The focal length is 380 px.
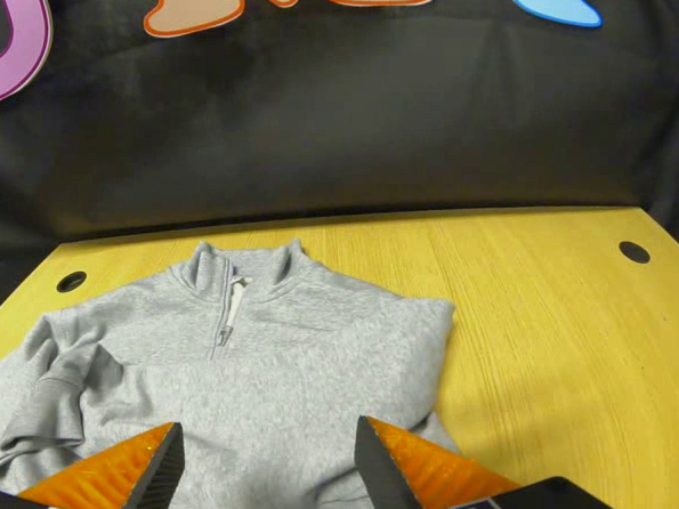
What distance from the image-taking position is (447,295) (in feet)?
1.25

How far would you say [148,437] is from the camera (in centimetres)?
11.2

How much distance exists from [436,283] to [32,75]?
60.5 centimetres

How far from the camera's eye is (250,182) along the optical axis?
1.593 feet

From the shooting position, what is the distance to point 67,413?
20.8 cm

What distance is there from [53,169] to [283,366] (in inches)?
18.72

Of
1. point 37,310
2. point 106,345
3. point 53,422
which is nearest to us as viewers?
point 53,422

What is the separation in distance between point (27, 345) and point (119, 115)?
1.189 ft

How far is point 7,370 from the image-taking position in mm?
273

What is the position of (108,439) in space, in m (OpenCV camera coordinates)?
(-0.169, 0.163, 0.204)

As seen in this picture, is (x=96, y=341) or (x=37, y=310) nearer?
(x=96, y=341)

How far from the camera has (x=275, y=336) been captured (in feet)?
1.12

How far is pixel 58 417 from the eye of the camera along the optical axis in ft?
0.66

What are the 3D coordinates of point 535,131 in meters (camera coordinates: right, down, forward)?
(0.292, -0.198, 0.447)

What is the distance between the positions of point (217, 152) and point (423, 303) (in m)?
0.34

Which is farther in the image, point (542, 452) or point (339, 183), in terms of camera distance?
point (339, 183)

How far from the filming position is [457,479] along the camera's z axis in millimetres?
91

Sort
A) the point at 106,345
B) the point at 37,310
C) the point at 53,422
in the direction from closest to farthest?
the point at 53,422
the point at 106,345
the point at 37,310

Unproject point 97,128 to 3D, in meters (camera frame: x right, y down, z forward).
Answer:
(-0.320, -0.208, 0.396)

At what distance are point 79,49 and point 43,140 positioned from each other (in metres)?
0.17

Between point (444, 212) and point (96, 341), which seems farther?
point (444, 212)

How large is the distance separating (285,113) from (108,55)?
25.3 cm

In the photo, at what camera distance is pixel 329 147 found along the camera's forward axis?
463mm
